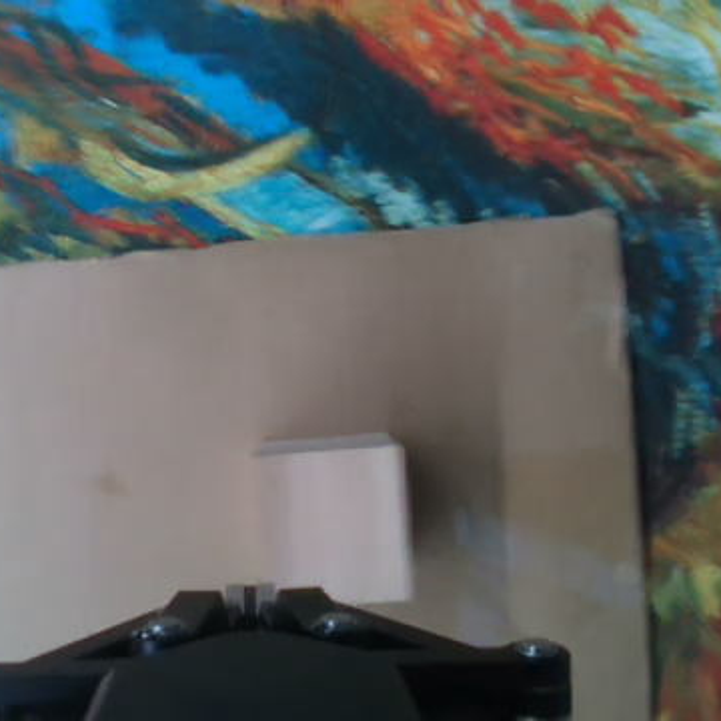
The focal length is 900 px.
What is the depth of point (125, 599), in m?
0.406
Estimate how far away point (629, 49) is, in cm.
40.8
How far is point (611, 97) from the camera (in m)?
0.408
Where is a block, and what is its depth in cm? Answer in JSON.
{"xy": [333, 479], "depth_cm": 34.8}
